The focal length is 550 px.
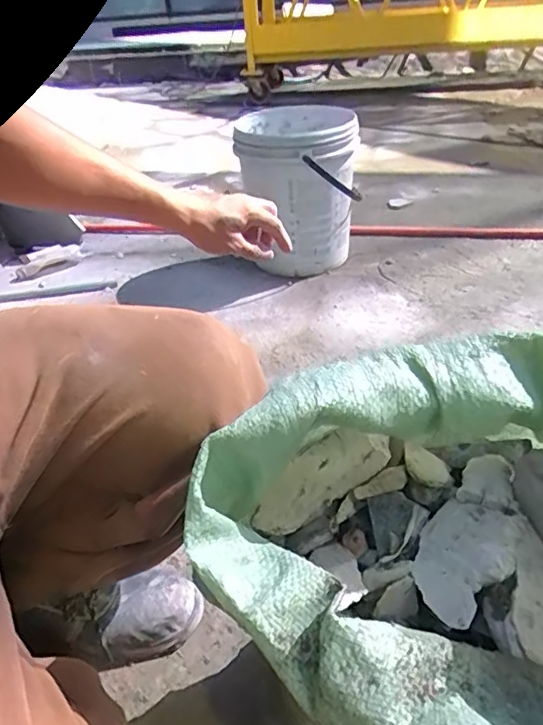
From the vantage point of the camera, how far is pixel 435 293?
129.2 centimetres

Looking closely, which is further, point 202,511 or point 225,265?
point 225,265

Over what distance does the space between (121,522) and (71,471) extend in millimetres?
52

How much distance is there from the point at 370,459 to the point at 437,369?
86mm

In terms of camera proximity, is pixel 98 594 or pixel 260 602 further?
pixel 98 594

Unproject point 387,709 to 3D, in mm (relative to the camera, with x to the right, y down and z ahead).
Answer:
(51, 153, 244)

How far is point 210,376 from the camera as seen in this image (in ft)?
1.23

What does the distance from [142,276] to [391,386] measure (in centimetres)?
128.5

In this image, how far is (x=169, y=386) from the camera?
14.43 inches

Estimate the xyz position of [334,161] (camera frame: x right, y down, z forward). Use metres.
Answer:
(0.146, -0.465, 1.276)

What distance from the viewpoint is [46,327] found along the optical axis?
0.41 meters

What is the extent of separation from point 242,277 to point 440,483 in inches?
44.48

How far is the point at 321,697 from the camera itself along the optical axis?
25.7 centimetres

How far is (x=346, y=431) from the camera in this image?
40.5cm

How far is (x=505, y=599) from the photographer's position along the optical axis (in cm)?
32.8

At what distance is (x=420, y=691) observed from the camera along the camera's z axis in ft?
0.84

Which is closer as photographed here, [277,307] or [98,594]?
[98,594]

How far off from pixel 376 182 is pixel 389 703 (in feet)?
6.45

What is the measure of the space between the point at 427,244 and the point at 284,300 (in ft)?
1.63

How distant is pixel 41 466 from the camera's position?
0.38 metres

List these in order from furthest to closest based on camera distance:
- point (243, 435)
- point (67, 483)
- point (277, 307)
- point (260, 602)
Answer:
1. point (277, 307)
2. point (67, 483)
3. point (243, 435)
4. point (260, 602)

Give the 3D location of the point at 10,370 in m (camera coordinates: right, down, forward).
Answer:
(-0.185, 0.006, 0.392)

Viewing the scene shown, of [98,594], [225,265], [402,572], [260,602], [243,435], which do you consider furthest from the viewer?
[225,265]
